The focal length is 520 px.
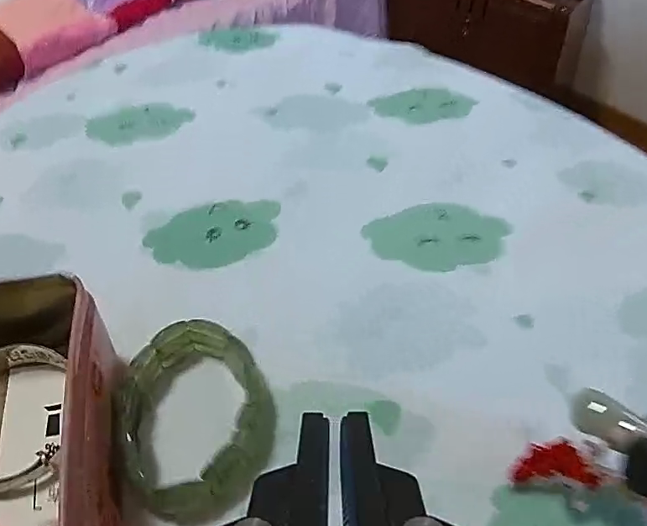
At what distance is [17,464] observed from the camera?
6.14 inches

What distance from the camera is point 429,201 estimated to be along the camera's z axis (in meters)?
0.26

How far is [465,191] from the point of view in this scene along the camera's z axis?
0.27 meters

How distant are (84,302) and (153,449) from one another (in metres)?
0.06

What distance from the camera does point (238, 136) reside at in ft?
0.98

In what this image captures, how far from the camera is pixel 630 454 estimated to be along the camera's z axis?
4.79 inches

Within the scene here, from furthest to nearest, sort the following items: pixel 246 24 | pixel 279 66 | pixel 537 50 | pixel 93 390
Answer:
pixel 537 50 > pixel 246 24 > pixel 279 66 > pixel 93 390

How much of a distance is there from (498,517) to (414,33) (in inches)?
57.50

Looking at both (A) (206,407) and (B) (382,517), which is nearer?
(B) (382,517)

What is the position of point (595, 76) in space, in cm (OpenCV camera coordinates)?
(90.1, -63.3, 147.6)

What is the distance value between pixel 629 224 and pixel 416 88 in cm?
17.1

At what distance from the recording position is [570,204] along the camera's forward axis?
0.862 ft

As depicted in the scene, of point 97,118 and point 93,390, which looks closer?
point 93,390

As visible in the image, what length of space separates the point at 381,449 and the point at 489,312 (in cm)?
8.0

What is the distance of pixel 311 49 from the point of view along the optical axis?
0.38 m

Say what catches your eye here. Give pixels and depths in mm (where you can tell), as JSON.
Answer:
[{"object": "green jade-like beaded bracelet", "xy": [196, 422]}, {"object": "cloud-print tabletop", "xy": [406, 151], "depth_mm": 291}]

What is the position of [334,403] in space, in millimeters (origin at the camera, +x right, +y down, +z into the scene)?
(4, 51, 183)

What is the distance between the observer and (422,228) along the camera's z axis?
9.80 inches
